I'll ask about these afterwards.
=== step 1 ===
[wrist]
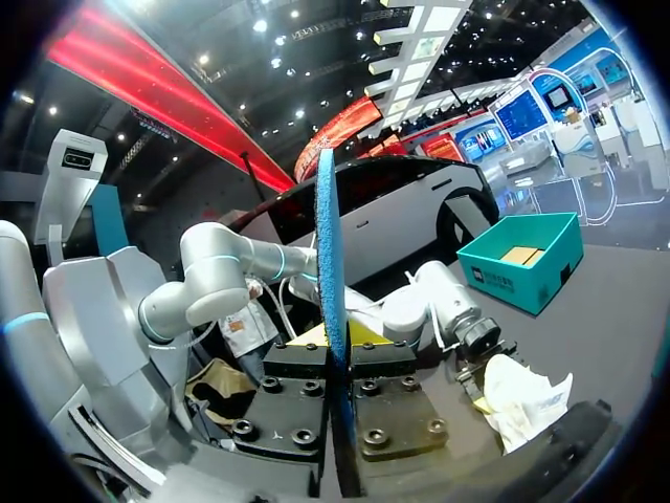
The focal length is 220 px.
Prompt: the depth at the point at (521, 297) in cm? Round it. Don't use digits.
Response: forty-one centimetres

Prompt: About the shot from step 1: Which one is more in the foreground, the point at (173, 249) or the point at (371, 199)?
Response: the point at (371, 199)

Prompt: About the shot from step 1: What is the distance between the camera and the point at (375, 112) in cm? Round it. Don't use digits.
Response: six hundred eight centimetres

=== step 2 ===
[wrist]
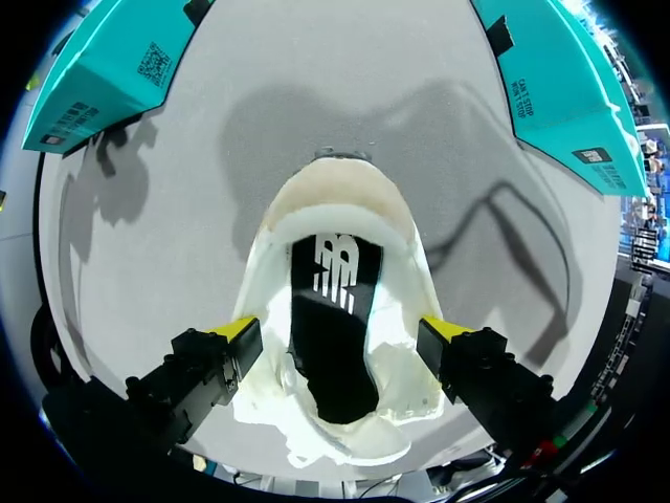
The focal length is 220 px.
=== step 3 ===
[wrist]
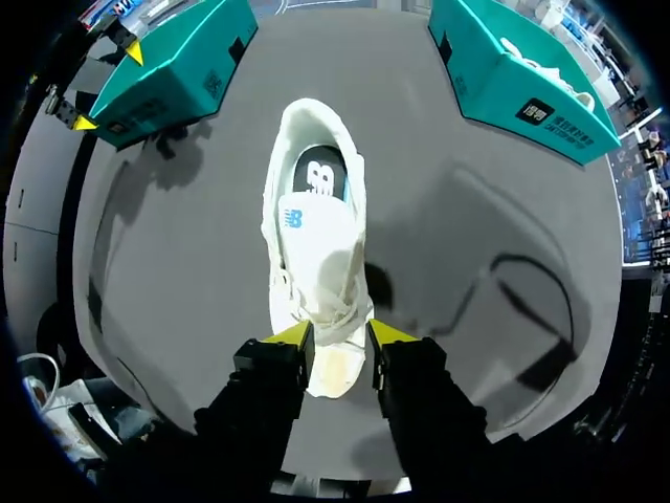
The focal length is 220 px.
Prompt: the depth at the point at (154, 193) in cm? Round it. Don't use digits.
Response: twenty-nine centimetres

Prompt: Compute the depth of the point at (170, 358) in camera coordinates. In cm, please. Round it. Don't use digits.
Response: twenty-five centimetres

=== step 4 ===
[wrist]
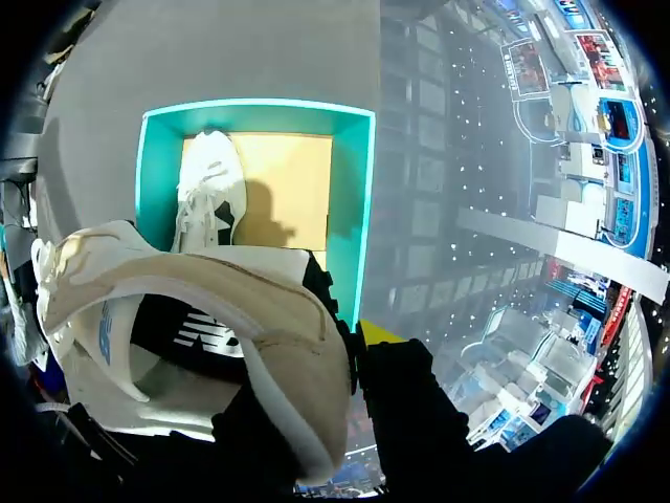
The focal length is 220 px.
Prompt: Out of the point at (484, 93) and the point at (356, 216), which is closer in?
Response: the point at (356, 216)

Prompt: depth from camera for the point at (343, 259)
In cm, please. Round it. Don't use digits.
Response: thirty-three centimetres

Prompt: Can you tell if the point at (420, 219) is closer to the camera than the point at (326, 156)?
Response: no

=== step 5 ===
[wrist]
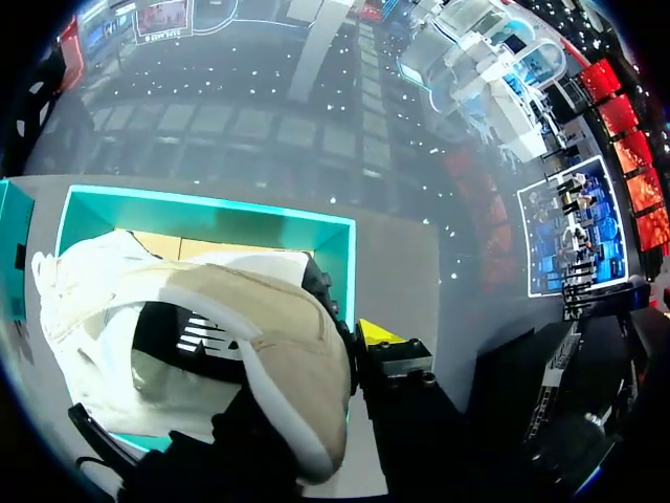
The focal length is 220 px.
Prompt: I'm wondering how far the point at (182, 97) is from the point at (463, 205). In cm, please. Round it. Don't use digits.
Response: seventy-four centimetres

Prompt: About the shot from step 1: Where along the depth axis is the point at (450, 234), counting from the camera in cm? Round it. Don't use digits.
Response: two hundred seventy-one centimetres

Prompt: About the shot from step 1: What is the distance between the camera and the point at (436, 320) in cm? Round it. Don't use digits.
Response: forty-two centimetres

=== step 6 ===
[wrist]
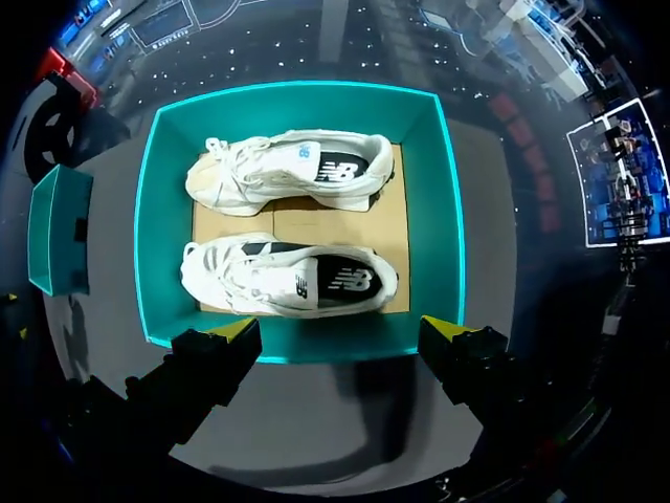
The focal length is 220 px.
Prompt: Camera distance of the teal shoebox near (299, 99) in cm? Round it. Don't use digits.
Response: twenty-three centimetres

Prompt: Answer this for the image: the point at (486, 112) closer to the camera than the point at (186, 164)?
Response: no

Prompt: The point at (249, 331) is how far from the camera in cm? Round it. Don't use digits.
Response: nine centimetres

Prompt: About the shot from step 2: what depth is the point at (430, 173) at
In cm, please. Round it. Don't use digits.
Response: eighteen centimetres

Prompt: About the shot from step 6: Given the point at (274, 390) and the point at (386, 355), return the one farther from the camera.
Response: the point at (274, 390)

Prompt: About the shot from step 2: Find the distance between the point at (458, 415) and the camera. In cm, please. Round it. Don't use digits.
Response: twenty-two centimetres

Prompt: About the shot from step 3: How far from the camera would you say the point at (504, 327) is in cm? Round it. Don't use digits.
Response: twenty-three centimetres

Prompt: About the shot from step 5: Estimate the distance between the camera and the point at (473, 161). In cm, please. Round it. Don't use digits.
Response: sixty-three centimetres

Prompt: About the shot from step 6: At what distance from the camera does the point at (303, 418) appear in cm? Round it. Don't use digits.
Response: thirty-one centimetres

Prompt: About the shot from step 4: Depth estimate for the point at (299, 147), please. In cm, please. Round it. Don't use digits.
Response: thirty-five centimetres

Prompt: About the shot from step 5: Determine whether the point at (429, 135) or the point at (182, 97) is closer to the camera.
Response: the point at (182, 97)

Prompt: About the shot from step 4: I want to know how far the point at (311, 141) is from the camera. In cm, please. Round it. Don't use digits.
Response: thirty-six centimetres

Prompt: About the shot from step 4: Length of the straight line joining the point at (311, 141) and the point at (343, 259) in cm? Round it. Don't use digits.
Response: twenty-one centimetres

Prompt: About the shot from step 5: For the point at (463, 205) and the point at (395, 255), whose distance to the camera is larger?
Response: the point at (463, 205)

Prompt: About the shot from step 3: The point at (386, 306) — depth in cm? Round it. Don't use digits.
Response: twenty-five centimetres

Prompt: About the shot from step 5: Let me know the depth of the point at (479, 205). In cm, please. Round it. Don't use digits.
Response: fifty-eight centimetres

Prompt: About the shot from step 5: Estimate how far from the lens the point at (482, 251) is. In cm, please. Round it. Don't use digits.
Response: fifty-four centimetres

